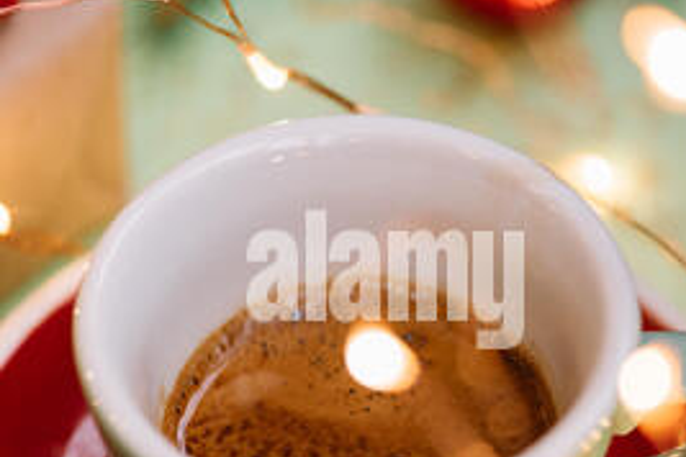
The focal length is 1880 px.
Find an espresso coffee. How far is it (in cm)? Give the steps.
Pixel: (353, 404)
Opposite edges: (168, 404), (553, 404)
Apparent span = 553 − 168 = 385 px
True span ≈ 6.3 cm
Distance = focal length × true span / apparent span = 1880 × 6.3 / 385 = 30.8 cm
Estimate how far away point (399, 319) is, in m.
0.326
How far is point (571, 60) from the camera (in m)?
0.406
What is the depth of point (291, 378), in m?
0.317
